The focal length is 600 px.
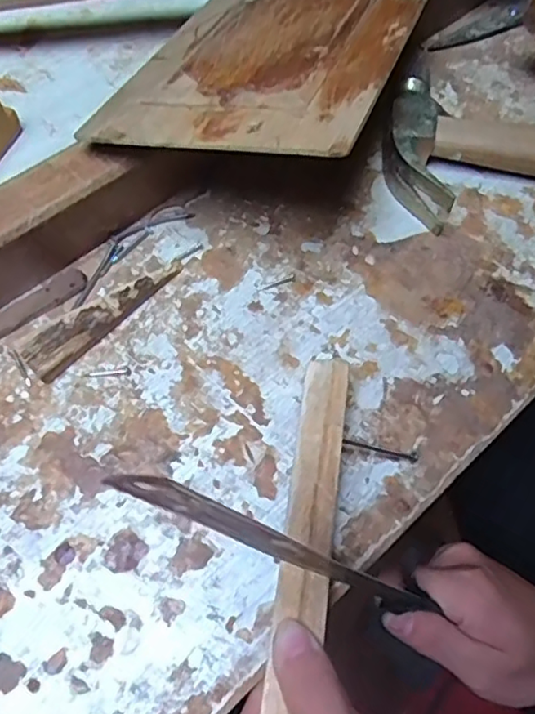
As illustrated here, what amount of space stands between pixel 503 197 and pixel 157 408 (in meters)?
0.257

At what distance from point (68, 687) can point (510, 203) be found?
36.1 centimetres

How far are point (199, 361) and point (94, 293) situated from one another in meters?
0.076

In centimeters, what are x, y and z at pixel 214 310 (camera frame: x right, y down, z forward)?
(-3.0, -2.7, 34.4)

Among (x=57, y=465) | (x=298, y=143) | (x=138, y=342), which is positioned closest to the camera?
(x=298, y=143)

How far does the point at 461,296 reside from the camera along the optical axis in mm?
352

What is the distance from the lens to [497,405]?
1.063ft

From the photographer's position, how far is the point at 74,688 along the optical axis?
0.263m

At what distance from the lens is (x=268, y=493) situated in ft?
0.988

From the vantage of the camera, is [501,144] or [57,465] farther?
[501,144]

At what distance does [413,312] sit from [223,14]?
8.80 inches

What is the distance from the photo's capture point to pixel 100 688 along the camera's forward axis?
0.264 meters

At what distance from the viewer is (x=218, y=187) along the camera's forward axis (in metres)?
0.380

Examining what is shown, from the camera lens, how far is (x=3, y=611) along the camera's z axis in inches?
10.85

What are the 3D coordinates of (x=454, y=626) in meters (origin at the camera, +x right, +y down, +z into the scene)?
(0.100, 0.144, 0.324)

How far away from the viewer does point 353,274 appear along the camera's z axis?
0.358 meters

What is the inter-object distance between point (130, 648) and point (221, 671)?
0.042m

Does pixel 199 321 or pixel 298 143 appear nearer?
pixel 298 143

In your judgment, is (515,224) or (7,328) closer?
(7,328)

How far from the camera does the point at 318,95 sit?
0.944ft

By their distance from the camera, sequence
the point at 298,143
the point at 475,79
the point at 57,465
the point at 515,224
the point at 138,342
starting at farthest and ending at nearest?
the point at 475,79 > the point at 515,224 > the point at 138,342 > the point at 57,465 > the point at 298,143

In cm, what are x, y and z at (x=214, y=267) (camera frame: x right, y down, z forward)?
(-3.2, -5.3, 35.8)
